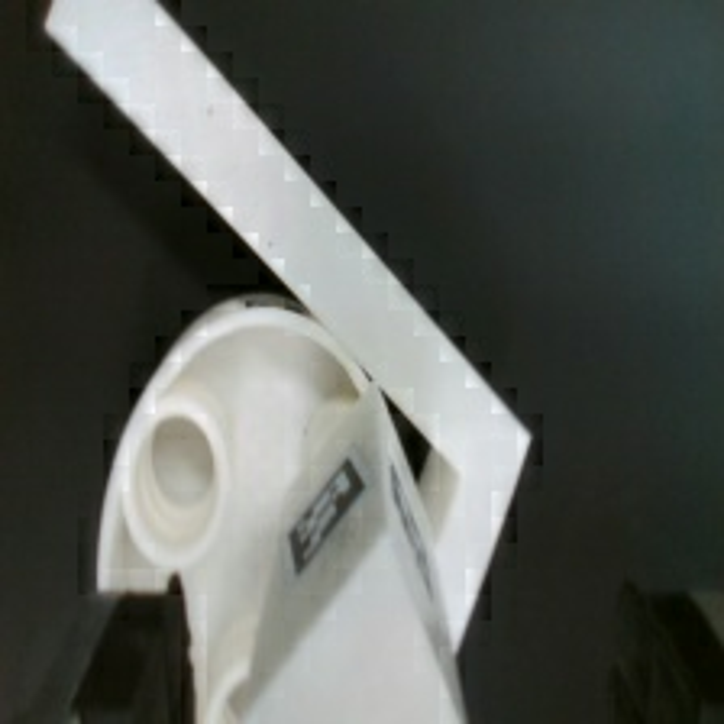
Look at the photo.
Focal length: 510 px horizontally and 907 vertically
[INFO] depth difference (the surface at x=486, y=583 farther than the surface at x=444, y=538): 4 cm.
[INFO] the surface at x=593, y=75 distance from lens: 21 cm.
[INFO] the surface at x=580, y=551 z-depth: 23 cm.
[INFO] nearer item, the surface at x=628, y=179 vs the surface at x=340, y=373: The surface at x=340, y=373.
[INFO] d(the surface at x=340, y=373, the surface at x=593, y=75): 13 cm.
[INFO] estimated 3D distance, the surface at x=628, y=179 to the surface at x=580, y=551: 9 cm.
